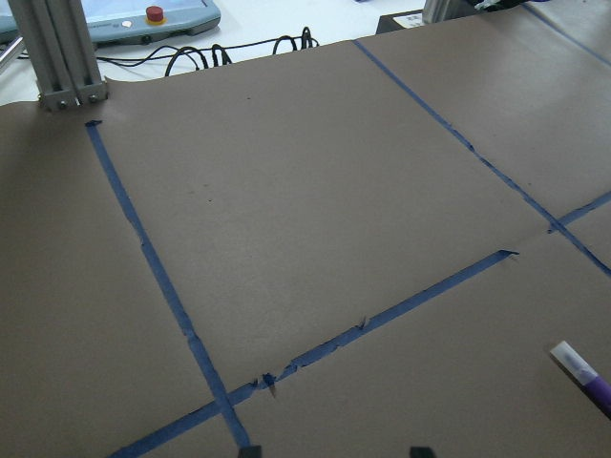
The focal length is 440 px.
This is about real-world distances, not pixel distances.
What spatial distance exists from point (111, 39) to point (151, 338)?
599mm

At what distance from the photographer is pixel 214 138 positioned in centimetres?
50.0

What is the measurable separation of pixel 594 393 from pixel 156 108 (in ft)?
1.710

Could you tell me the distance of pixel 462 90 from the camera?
0.631m

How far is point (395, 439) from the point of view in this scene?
32.4cm

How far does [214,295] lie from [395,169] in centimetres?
25.5

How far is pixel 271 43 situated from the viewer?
0.834 m

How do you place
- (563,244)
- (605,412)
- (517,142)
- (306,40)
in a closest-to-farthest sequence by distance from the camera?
(605,412) → (563,244) → (517,142) → (306,40)

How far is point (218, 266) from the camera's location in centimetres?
39.6

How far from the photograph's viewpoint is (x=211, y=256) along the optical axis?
15.86 inches

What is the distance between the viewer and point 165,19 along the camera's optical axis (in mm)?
779

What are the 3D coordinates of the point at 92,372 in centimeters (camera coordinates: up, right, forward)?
(-10.4, -15.7, 32.6)

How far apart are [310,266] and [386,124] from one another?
0.243 m

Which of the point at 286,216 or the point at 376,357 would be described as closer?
the point at 376,357

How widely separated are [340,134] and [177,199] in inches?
8.38

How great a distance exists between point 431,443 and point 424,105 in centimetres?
42.8

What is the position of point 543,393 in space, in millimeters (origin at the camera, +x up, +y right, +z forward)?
(-132, 194, 361)

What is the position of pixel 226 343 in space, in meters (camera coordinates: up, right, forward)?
(-0.090, -0.063, 0.353)

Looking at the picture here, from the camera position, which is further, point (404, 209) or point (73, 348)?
point (404, 209)

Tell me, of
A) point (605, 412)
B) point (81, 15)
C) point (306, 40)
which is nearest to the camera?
point (605, 412)

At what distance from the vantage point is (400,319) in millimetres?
388

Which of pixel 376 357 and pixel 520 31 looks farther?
pixel 520 31

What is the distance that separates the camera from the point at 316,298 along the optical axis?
39.0 centimetres
